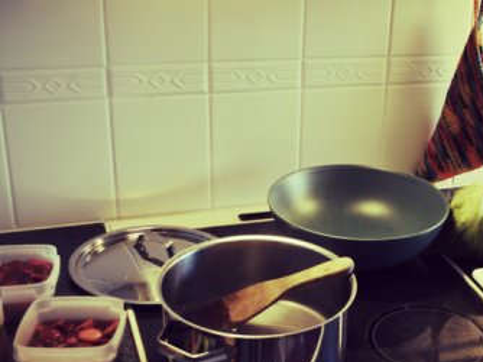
Ranking the plastic food container seen at [68, 355] and the metal pot lid seen at [130, 261] by distance from the camera, which comes out farther? Reply in plain English.
Answer:
Of the plastic food container seen at [68, 355] and the metal pot lid seen at [130, 261], the more remote from the camera is the metal pot lid.
How far into the scene is the stainless steel pot seen at [262, 342], counting from the camera? (Unit: feet) Reply in plain English.
Answer:
From where the picture was taken, the stainless steel pot seen at [262, 342] is about 4.7 feet away.
How far is the black wok seen at [360, 212] from where the picture was taken? (Unit: feet) Reply in plain English.
Answer:
From the lens, the black wok seen at [360, 212] is about 6.3 feet away.
From the camera, how far is the wooden spoon seen at [278, 288]? (Unit: feet) Reply in plain English.
Answer:
From the viewpoint of this photo, the wooden spoon seen at [278, 288] is 5.1 feet away.
What depth would a depth sensor at the camera report for the point at [83, 217]? (Unit: feet) Reply in plain English.
Answer:
By my estimate, the point at [83, 217] is 6.0 feet from the camera.
In this picture, how far from the camera is the point at [203, 177]? (Unit: feet) Reply in plain English.
Answer:
In camera coordinates, the point at [203, 177] has a depth of 6.2 feet.
Camera distance of the point at [74, 277]? (Unit: feet) Reply in plain English.
Answer:
The depth at the point at [74, 277] is 5.6 feet.
